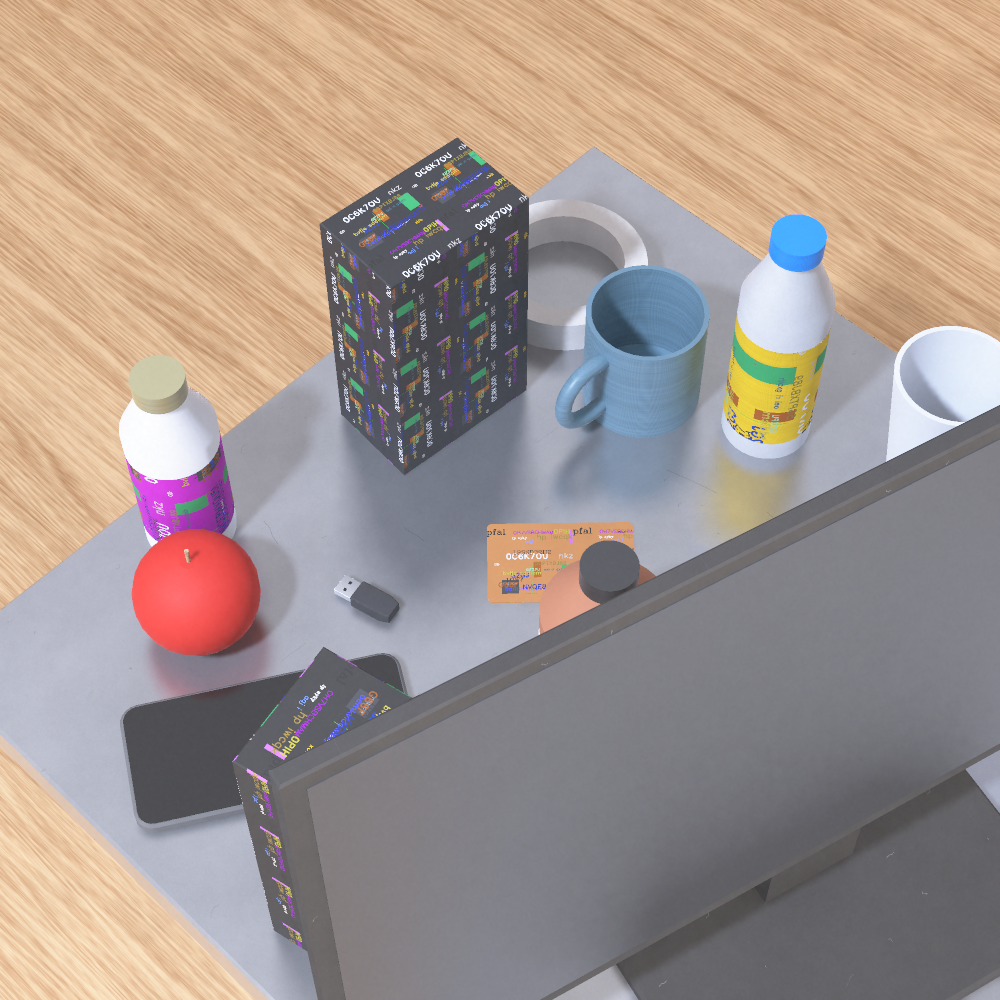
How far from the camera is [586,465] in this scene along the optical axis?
1213mm

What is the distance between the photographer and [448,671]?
44.63 inches

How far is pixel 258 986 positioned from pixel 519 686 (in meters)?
0.421

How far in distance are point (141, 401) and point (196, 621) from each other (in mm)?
123

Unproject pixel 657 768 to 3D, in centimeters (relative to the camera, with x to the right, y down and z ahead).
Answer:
(6.2, 10.6, 79.8)

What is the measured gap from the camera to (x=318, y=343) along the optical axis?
2187 millimetres

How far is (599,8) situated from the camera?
2.481 m

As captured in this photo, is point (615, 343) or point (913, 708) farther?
point (615, 343)

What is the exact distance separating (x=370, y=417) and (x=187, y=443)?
142 millimetres

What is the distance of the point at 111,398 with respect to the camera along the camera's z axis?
214.6 cm

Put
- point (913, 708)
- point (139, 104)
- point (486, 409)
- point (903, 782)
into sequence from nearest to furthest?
point (913, 708)
point (903, 782)
point (486, 409)
point (139, 104)

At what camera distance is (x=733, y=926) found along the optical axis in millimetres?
1038

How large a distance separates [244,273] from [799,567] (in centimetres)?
159.3

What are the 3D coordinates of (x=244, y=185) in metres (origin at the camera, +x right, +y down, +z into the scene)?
(-0.293, -0.361, 2.318)

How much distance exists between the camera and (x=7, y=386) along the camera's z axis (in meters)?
2.156

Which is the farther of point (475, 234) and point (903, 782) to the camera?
point (475, 234)

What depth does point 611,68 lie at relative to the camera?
7.949 feet
